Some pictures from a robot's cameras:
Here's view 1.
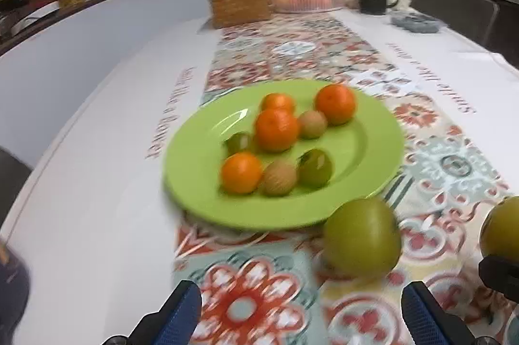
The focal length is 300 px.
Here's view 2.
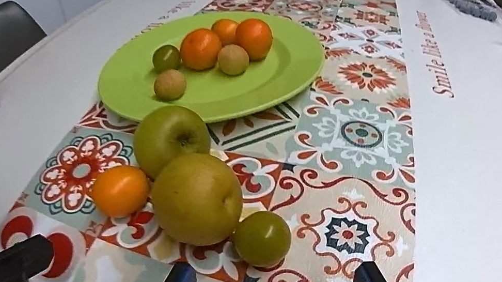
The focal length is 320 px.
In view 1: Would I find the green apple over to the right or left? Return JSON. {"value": "right"}
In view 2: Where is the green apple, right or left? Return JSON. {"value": "left"}
